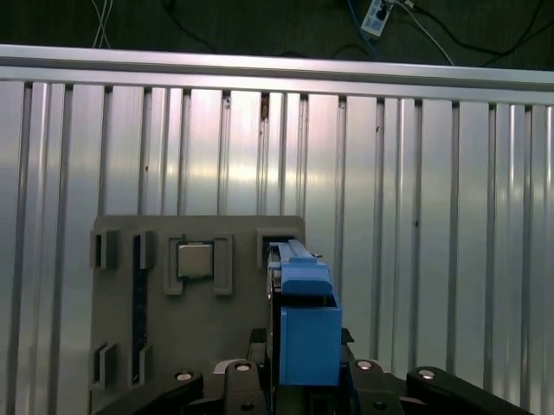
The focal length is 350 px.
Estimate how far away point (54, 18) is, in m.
1.203
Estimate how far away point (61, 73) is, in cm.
34.5
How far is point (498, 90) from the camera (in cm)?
35.7
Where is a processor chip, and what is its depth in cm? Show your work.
Location: (195, 259)
Edge pixels: (177, 260), (212, 260)
Size in pixels = 212 - 177 = 35 px
Actual size ≈ 3.2 cm
Distance from the camera = focal length × actual size / size in pixels = 350 × 3.2 / 35 = 32.0 cm
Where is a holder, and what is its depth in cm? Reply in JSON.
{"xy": [215, 337], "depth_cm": 33.3}
